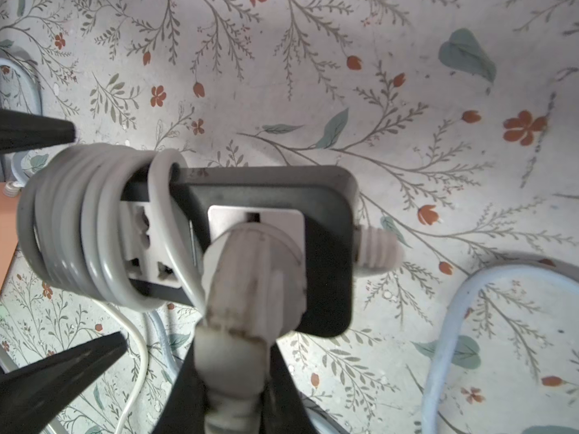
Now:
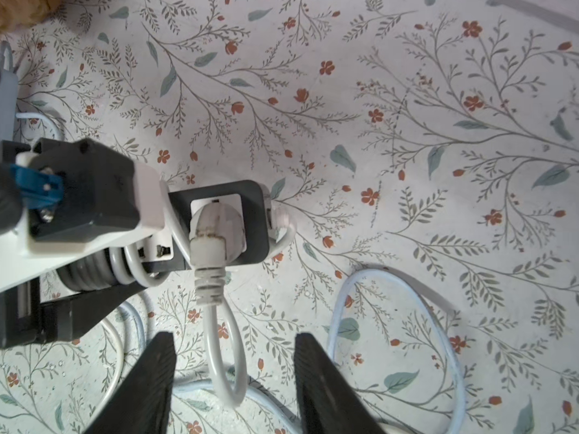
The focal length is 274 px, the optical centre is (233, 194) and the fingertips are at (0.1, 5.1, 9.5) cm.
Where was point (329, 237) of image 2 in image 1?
[431, 207]
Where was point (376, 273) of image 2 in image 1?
[525, 271]
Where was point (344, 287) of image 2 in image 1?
[462, 293]
